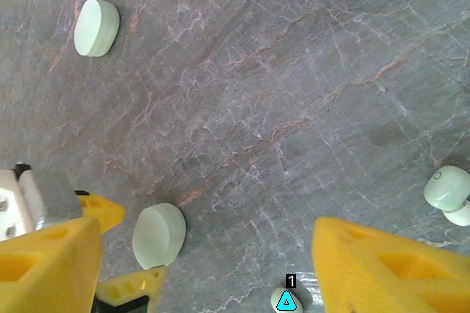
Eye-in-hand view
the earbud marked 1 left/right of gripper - Right
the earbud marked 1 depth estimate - 209 millimeters
